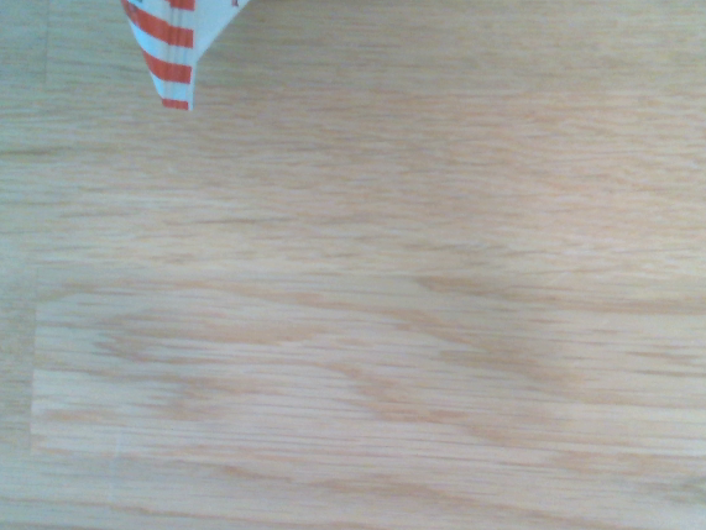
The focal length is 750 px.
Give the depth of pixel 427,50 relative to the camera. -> 205mm.
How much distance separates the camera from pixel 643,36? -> 203mm.
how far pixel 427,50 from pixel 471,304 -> 71mm.
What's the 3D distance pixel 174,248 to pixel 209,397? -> 42mm.
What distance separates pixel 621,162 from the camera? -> 203mm.
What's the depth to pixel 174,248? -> 210mm.
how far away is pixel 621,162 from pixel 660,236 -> 23mm.
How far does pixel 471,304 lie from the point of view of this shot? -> 205mm.
